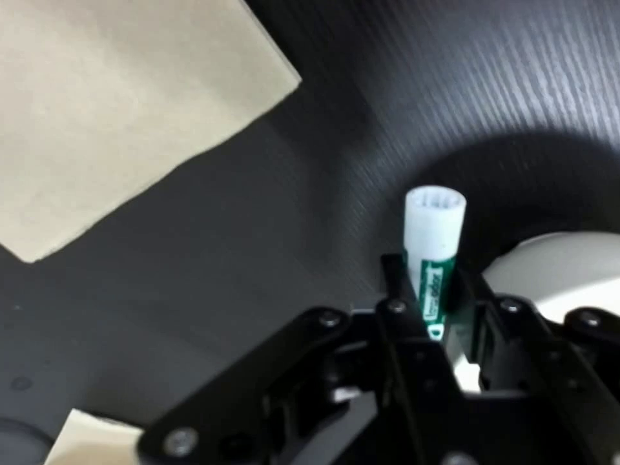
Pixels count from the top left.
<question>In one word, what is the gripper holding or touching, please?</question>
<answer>Marker</answer>
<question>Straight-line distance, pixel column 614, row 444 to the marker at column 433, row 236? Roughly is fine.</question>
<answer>approx. 83 mm</answer>
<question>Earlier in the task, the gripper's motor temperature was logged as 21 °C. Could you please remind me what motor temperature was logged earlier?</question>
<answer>The motor temperature logged earlier was 21 °C.</answer>
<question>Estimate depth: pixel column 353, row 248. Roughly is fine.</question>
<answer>approx. 231 mm</answer>
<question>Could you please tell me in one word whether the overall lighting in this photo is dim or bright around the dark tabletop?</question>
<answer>Dim</answer>
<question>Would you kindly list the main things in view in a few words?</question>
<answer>Gripper, white-and-green marker, beige sheets, rounded white object, dark table</answer>
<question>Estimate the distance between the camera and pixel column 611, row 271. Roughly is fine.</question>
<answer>approx. 165 mm</answer>
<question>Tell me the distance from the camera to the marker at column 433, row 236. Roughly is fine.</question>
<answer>approx. 146 mm</answer>
